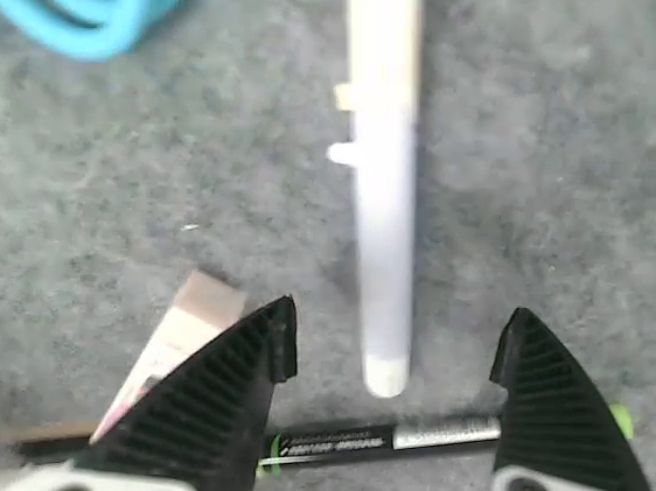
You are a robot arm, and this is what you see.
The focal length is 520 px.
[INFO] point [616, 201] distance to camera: 0.117 m.
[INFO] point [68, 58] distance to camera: 0.111 m.
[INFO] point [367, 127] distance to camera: 0.108 m.
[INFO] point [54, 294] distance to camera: 0.144 m.
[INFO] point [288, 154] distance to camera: 0.117 m.
